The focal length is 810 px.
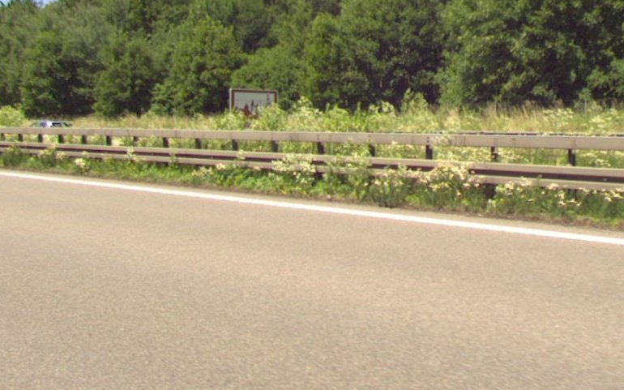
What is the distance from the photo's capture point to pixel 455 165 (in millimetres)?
12213

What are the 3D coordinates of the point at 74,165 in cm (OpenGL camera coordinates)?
(-583, 74, -2072)

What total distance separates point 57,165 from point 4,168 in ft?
8.98

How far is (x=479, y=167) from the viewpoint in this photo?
11.9 m

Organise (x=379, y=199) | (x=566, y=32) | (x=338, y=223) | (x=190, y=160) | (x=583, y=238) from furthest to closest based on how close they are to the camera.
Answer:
(x=566, y=32)
(x=190, y=160)
(x=379, y=199)
(x=338, y=223)
(x=583, y=238)

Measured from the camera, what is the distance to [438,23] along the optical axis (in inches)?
2147

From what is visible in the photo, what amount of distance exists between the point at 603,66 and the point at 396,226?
1379 inches

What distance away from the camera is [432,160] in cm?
1409

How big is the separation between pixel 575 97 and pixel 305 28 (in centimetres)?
2926

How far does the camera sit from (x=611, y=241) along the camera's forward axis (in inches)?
356

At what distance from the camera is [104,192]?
16.4m

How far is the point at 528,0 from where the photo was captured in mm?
41265

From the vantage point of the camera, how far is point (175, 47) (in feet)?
240

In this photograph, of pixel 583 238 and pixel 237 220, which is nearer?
pixel 583 238

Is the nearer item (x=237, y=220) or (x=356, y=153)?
(x=237, y=220)

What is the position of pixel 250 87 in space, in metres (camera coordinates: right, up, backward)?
(-4.68, 8.14, -63.02)

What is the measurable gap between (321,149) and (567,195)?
18.7ft

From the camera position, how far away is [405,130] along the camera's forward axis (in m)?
14.5

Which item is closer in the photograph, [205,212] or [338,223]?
[338,223]

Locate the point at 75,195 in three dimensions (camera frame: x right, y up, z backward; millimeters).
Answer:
(-4544, 32, -16242)

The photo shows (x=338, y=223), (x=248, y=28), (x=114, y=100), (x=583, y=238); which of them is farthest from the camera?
(x=114, y=100)

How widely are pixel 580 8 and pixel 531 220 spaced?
34.1 metres

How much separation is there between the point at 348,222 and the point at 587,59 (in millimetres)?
34584
